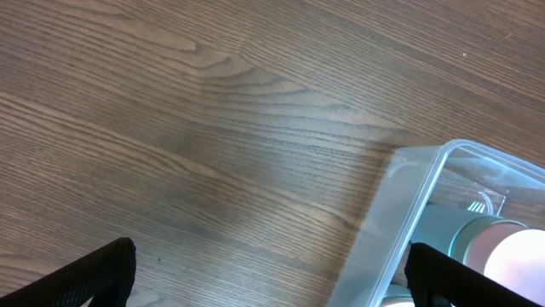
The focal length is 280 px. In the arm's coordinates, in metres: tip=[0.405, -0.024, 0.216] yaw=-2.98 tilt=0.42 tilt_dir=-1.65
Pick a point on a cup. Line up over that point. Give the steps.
Cup: pixel (493, 243)
Where the gripper would land: (251, 174)
Error right in the picture ≈ 0.186 m
Error up in the picture ≈ -0.039 m
Picture right, in the arm's axes = (cos(yaw), sin(yaw)) = (cos(-2.98), sin(-2.98)) = (-0.987, -0.161)
Picture up, in the arm's axes = (-sin(yaw), cos(yaw)) = (0.161, -0.987)
Move = error right * picture right + error up * picture up = 0.186 * (-0.987, -0.161) + (-0.039) * (0.161, -0.987) = (-0.190, 0.009) m
Target = tip + move = (0.405, -0.024) + (-0.190, 0.009) = (0.215, -0.015) m
Length of the move = sqrt((-0.190)^2 + 0.009^2) = 0.190 m
Lined up before the move (within 0.02 m)? 0.190 >= 0.02, so no
